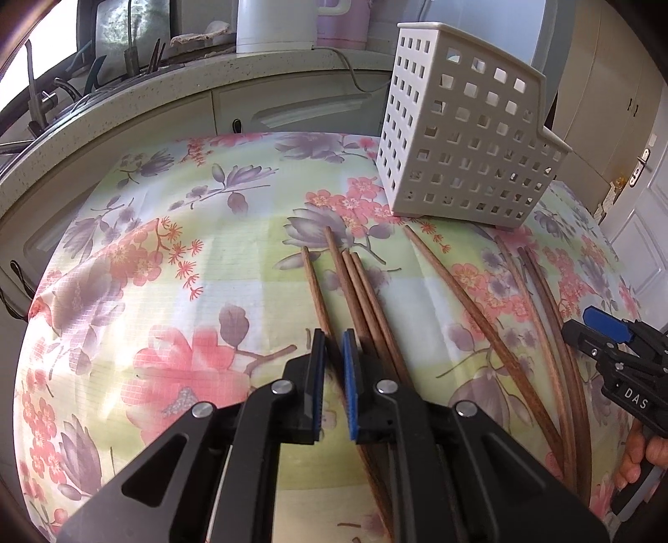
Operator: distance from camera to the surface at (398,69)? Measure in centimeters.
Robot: 14.6 centimeters
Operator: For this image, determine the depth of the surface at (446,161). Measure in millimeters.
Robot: 152 millimeters
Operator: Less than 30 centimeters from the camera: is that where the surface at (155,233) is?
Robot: Yes
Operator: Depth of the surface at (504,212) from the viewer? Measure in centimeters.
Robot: 18.8 centimeters
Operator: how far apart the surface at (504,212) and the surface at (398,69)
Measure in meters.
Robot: 0.149 meters
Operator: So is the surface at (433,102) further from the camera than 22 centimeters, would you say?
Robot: No
